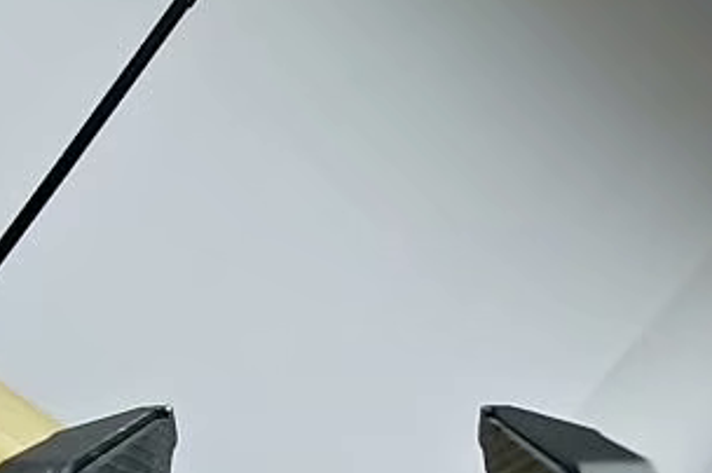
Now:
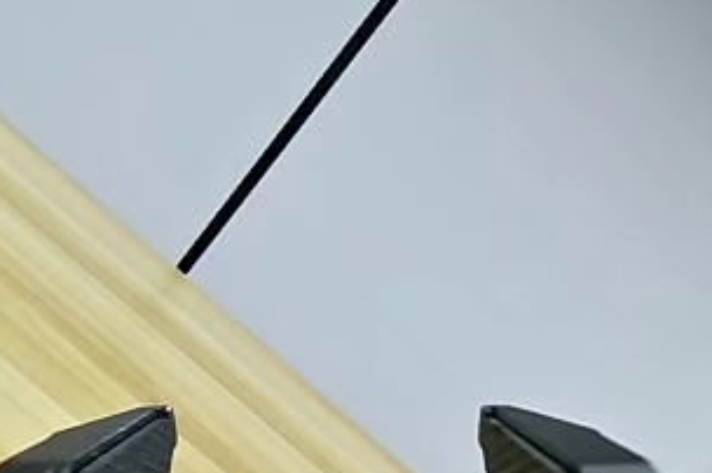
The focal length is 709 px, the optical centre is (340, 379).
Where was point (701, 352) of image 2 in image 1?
[502, 373]
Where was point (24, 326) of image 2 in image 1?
out of view
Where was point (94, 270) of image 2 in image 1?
out of view
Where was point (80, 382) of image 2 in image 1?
out of view
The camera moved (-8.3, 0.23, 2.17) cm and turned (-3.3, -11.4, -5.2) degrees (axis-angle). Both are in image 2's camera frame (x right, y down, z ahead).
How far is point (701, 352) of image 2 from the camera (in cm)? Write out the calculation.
Match in image 1: (502, 373)
Lens distortion: small
With the camera's turn undone = (502, 373) rotated by (3.3, 11.4, 5.2) degrees = (662, 353)
Shift in x = 662 - 701 = -39 px
Pixels from centre = 662 - 340 = 322 px
Depth = (focal length * move right - pixels from centre * move ahead) / shift = (709 * (-8.3) - 322 * 2.17) / (-39) = (-5884.7 - 698.74) / (-39) = -6583.44 / (-39) = 168.8 cm
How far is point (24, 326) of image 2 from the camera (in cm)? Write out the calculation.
Match in image 1: out of view, so can't triangulate
Estimated depth: about 46.2 cm
